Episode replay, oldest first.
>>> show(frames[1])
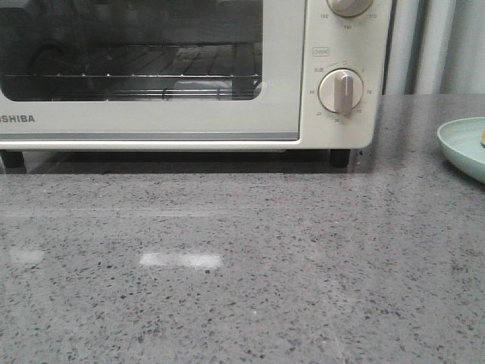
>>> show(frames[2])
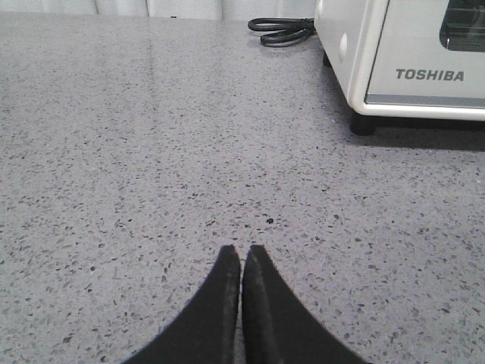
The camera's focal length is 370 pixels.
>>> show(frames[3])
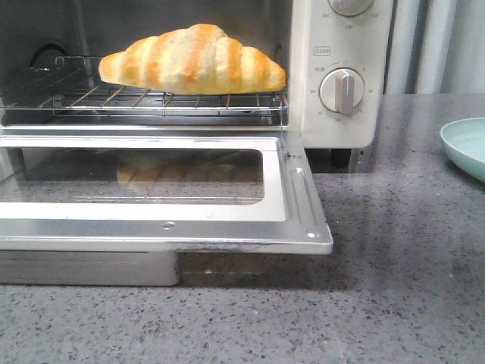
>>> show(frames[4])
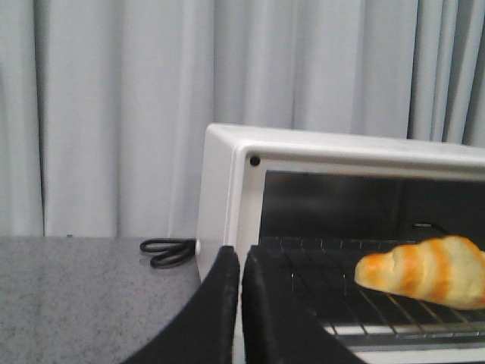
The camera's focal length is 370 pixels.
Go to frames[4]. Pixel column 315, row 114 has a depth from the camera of 650mm.
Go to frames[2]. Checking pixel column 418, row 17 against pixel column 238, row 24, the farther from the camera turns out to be pixel column 238, row 24.
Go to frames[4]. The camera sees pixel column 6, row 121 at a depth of 542mm.
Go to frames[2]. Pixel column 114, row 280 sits 164mm from the camera.
